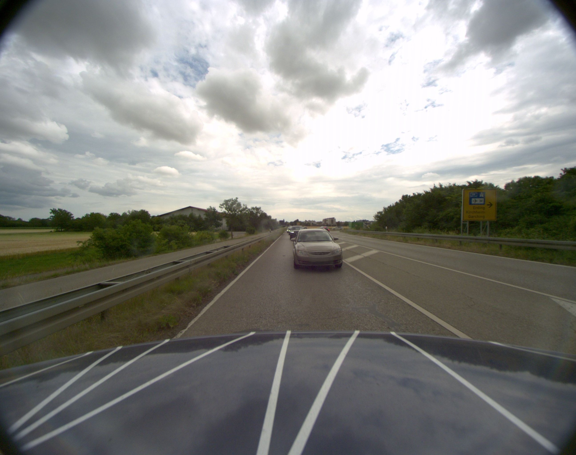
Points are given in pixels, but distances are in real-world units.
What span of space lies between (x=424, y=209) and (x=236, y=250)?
26.3 m

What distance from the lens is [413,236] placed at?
53.8ft

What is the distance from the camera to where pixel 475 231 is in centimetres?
1951

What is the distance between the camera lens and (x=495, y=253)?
9.50 metres

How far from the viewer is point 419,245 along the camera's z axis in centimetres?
1444

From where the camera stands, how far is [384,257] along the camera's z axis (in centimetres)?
1020

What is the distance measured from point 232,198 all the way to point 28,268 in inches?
900

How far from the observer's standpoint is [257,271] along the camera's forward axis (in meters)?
7.77

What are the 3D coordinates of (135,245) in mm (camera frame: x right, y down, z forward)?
(-9282, 965, 12204)

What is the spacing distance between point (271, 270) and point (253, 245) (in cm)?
595

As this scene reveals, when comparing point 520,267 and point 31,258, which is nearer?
point 520,267

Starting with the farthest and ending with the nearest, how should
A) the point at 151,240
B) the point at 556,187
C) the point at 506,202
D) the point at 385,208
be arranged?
the point at 385,208 → the point at 506,202 → the point at 556,187 → the point at 151,240

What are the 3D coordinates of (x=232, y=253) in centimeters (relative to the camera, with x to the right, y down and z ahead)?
(-246, 102, 873)

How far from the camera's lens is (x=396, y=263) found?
331 inches

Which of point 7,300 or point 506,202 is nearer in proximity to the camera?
point 7,300

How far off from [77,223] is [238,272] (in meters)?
94.3

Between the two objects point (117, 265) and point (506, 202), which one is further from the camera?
point (506, 202)

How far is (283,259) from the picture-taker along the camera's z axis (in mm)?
10451

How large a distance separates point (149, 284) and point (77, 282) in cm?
562

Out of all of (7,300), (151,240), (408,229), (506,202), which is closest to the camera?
(7,300)

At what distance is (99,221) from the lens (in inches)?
2746

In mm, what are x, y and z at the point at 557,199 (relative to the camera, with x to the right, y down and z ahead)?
(20705, -2297, 15604)

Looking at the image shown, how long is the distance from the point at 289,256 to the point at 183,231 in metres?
12.2
